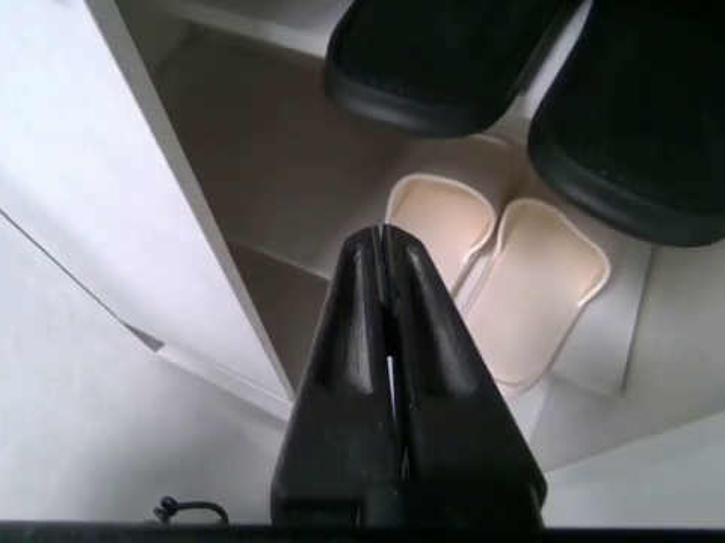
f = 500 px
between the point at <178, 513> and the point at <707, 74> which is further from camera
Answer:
the point at <178, 513>
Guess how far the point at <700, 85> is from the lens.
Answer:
~19.8 centimeters
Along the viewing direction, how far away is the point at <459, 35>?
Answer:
~22.2 centimeters
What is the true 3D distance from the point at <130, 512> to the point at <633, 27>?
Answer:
~74.7 centimeters
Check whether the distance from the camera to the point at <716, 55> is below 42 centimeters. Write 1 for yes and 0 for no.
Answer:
1
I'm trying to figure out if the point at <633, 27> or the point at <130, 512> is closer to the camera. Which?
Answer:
the point at <633, 27>
